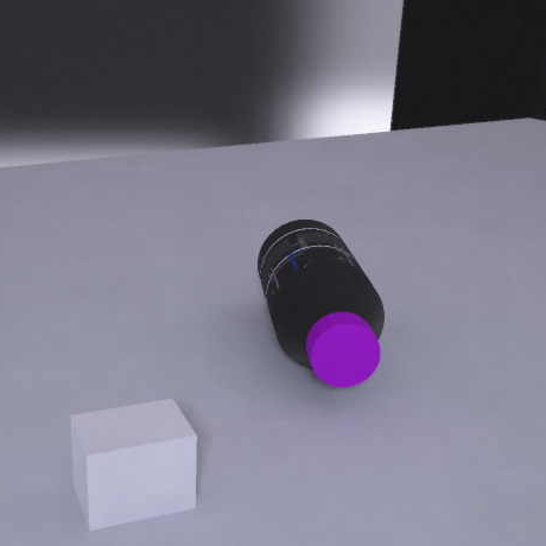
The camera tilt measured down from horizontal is 20°.
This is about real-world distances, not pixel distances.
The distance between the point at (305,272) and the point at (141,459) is 0.14 meters.
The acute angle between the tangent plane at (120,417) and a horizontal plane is 0°.
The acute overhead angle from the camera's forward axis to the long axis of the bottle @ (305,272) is 8°.
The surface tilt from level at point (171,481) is 90°.
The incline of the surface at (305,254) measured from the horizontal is 20°.
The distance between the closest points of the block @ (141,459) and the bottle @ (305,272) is 0.07 meters.
